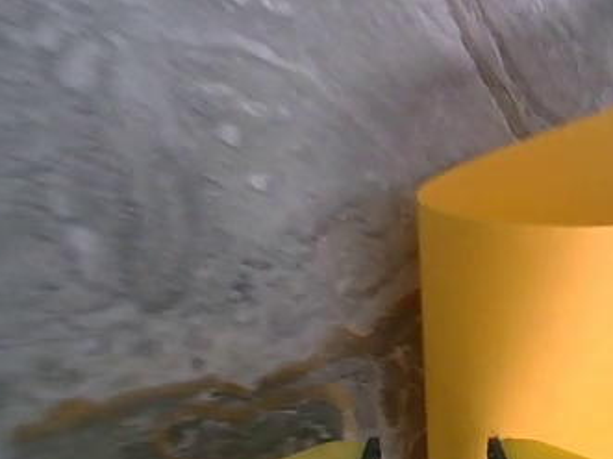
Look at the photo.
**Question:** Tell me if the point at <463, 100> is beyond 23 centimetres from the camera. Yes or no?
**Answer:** No

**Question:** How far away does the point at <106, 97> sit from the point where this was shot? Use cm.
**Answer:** 8.2 centimetres

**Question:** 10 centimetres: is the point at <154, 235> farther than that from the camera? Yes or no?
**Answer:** No

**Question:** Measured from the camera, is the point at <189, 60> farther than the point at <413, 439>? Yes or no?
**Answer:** No

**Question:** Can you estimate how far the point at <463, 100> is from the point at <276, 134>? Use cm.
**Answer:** 3.5 centimetres

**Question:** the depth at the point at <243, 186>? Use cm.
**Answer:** 9.2 centimetres

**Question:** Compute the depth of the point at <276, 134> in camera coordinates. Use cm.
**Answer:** 9.4 centimetres

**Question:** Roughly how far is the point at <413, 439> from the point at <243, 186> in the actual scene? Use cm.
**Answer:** 4.7 centimetres

